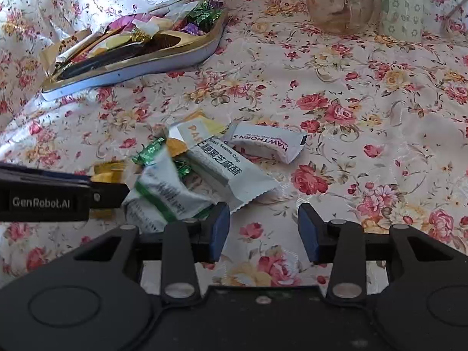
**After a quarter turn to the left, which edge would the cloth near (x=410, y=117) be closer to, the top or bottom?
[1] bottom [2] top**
2

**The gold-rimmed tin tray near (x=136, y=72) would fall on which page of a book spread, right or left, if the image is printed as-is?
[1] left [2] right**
1

